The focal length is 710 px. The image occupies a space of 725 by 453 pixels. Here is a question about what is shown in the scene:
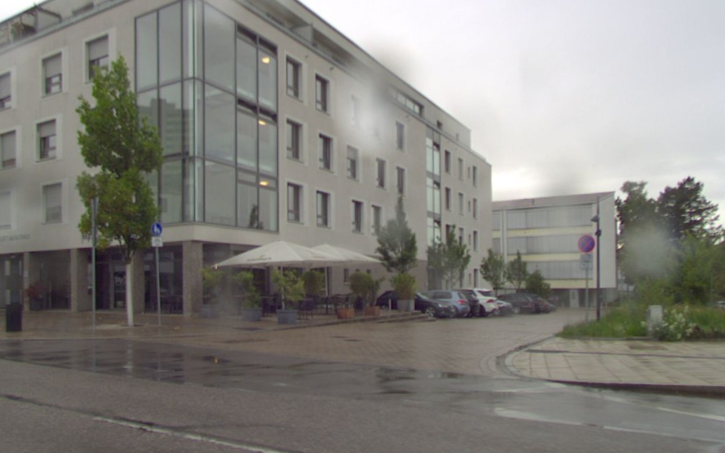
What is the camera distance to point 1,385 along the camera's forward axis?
34.3 ft

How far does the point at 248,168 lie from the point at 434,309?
1196 cm

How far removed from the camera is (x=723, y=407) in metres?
9.89

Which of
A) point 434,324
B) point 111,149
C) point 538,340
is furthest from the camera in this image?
point 434,324

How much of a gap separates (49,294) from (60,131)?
8.19m

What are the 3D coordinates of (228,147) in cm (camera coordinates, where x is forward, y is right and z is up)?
(3394, -643, 370)

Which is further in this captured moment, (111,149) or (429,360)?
(111,149)

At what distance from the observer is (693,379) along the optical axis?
11012 mm

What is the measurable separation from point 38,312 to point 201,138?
12961 millimetres

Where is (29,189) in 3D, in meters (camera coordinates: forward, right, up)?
(33.91, -16.36, 1.80)

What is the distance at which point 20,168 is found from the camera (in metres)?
34.5

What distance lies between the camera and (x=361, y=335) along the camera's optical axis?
22.1m

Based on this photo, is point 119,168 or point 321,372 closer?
point 321,372

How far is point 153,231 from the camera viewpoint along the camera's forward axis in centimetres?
2188

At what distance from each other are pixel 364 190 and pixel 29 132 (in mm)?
19047

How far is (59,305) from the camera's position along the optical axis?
1376 inches

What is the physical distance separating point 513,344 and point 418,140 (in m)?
34.7

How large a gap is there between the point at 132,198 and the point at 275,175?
12208 millimetres

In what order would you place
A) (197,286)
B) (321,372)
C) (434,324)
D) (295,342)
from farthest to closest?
(434,324), (197,286), (295,342), (321,372)

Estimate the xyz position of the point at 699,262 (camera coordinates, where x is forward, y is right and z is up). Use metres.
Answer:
(69.91, 31.45, -3.36)

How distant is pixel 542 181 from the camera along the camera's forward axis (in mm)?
24007

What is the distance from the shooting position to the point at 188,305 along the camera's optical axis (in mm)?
26944

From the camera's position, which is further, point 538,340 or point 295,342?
point 538,340
